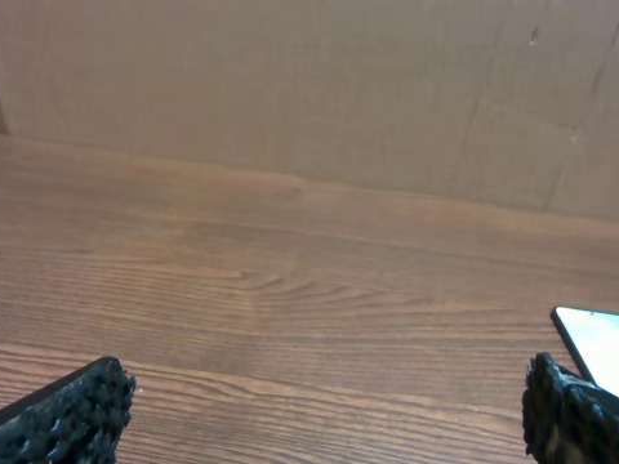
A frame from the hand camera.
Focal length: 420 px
(1) Along the gripper's forward direction, how far do the fingertips have left to the phone located at column 617, row 358? Tell me briefly.
Solution: 19.3 centimetres more.
(2) What lateral offset do the fingertips have to make up to be aligned with the phone located at column 617, row 358? Tell me briefly.
Solution: Just about 23.6 centimetres right.
